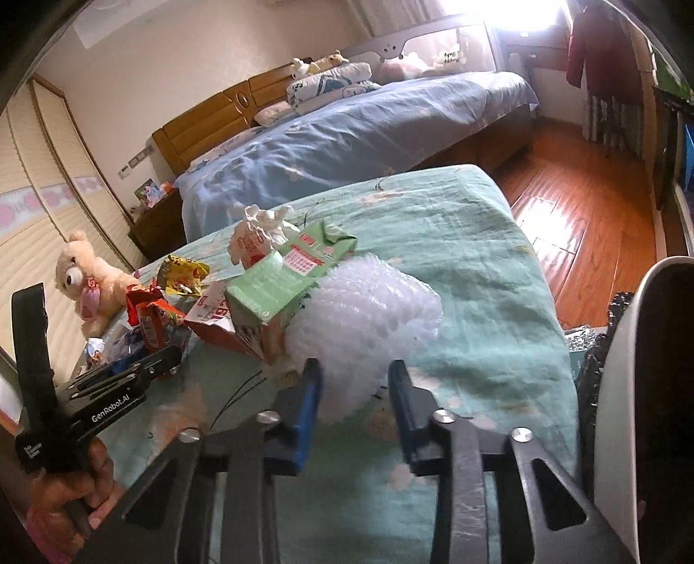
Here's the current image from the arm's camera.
How long would a straight line from the white bubble-wrap roll located at (369, 307) to the green carton located at (286, 277) be?
A: 0.021 metres B: 0.048 metres C: 0.031 metres
B
Give me the direct distance from the point at (573, 394) to the point at (131, 265).
A: 8.523 metres B: 2.266 metres C: 4.395 metres
B
Give me the range from the camera to the green carton located at (286, 277).
A: 0.070 metres B: 0.136 metres C: 0.263 metres D: 0.037 metres
B
camera to the white bubble-wrap roll located at (369, 307) distance pls
A: 0.119 metres B: 0.063 metres
A
Is the point at (391, 126) less than 0.4 metres from the camera?
A: No B: Yes
A
